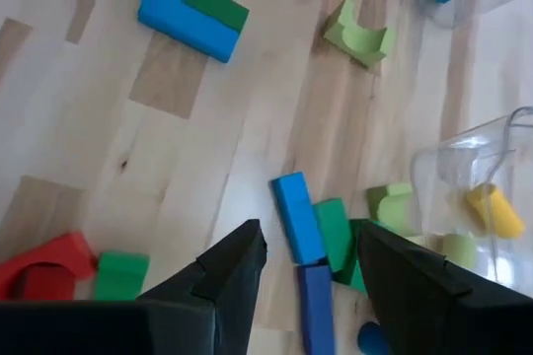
Is the blue bar block at <289, 187> still farther away than 9 cm along the line the tool tip is pointing?
Yes
Is the green block at <122, 266> still farther away than 10 cm along the line the tool tip is pointing?
No
how far should the hand go to the side and up or down to be in front of the green block at <122, 266>
Report lengths in centimetres. Count right and up as positive.
-11.4, -6.8
